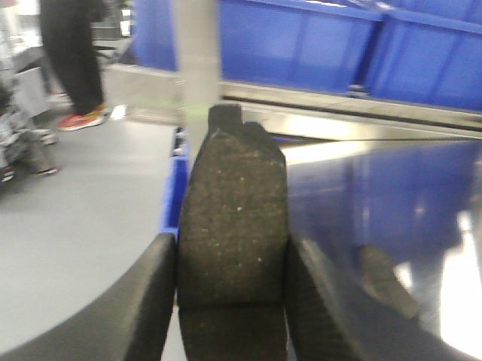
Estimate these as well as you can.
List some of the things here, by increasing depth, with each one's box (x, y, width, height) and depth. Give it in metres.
blue plastic bin: [133, 0, 44, 71]; 0.691 m
blue plastic bin: [365, 10, 117, 101]; 0.719 m
blue plastic bin: [220, 0, 162, 93]; 0.731 m

